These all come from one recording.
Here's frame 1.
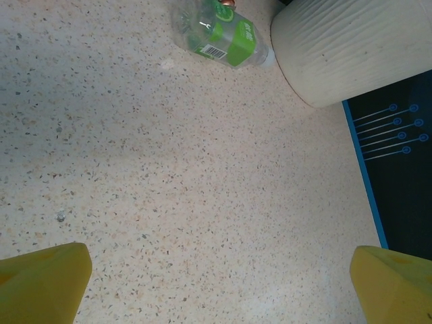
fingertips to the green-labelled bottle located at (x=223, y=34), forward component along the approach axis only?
The green-labelled bottle located at (x=223, y=34): 28.6 centimetres.
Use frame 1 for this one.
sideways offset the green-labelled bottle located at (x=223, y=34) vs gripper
0.3 centimetres right, approximately.
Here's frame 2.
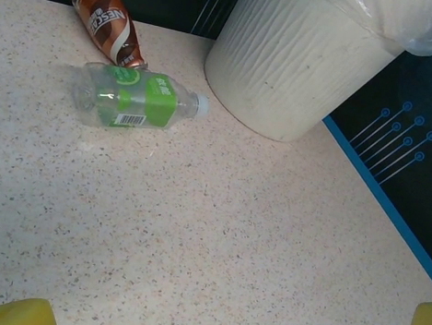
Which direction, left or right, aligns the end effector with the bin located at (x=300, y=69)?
Right, that's it.
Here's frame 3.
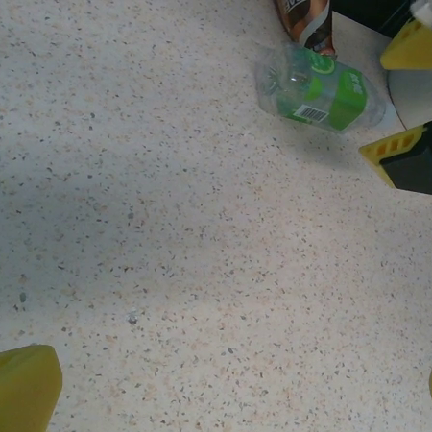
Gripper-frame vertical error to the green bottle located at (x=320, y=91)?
A correction of 3.0 centimetres up.
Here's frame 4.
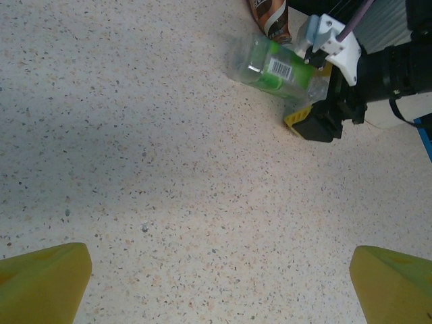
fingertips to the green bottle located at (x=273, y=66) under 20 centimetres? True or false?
False
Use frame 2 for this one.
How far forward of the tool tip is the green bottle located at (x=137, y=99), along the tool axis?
31.8 centimetres.
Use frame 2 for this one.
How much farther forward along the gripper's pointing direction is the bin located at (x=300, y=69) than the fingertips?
43.4 centimetres in the pointing direction.
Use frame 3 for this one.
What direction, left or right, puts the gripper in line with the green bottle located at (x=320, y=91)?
Right, I think.
